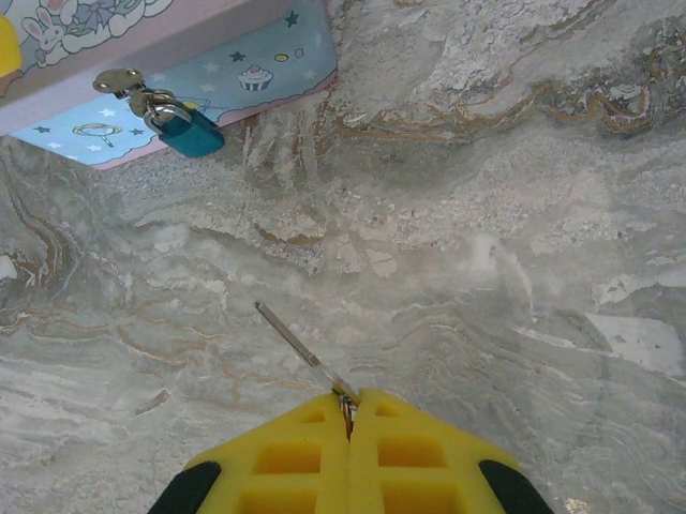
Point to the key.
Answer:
[300, 347]

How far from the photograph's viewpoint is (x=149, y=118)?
0.205 m

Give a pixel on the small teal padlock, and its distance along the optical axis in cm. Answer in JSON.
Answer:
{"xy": [192, 132], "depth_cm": 21.8}

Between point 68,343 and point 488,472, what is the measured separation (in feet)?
0.887

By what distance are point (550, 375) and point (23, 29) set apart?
276 mm

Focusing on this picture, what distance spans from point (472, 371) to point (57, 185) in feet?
0.911

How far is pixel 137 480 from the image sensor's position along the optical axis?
225mm

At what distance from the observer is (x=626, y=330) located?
0.549 feet

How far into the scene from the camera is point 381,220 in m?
0.204

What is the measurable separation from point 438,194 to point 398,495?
0.156 m

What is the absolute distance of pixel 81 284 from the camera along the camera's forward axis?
0.255m

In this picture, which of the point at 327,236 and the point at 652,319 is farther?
the point at 327,236

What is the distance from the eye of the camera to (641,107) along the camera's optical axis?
176mm

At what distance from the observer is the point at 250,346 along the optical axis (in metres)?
0.216

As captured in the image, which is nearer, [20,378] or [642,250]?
[642,250]

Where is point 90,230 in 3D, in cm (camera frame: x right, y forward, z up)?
(-15.8, 25.9, 1.7)

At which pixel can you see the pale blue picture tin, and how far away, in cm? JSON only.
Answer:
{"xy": [230, 66], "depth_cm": 19.0}

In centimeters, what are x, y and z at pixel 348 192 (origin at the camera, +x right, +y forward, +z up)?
(0.2, 21.1, 3.3)

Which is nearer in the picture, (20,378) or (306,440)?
(306,440)

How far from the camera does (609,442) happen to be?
0.164 metres
